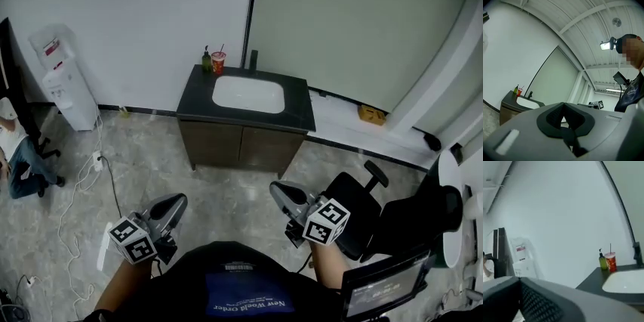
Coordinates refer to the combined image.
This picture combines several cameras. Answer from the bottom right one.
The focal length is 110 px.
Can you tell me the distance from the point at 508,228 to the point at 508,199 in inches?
28.66

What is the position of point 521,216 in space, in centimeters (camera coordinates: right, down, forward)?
(-76.2, -46.7, 198.5)

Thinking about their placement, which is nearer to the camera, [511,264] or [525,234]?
[525,234]

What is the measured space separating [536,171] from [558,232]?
938mm

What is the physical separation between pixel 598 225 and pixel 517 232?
171.3 cm

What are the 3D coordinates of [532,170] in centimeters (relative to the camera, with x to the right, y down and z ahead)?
(-40.5, -106.6, 145.6)

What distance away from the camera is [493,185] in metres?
2.080

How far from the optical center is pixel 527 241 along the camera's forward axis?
203.2 cm

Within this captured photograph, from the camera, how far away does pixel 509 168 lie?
1832 millimetres

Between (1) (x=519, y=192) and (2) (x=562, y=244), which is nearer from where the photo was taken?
(2) (x=562, y=244)

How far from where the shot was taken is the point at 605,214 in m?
1.063

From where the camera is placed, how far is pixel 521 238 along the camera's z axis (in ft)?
6.528

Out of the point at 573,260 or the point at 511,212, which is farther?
the point at 511,212

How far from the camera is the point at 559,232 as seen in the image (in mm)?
1493

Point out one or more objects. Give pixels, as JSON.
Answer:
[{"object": "sink", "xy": [640, 280]}]

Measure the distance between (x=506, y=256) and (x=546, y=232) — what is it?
1.696 metres

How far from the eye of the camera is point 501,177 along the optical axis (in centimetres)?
188.3

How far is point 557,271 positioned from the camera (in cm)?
170.8
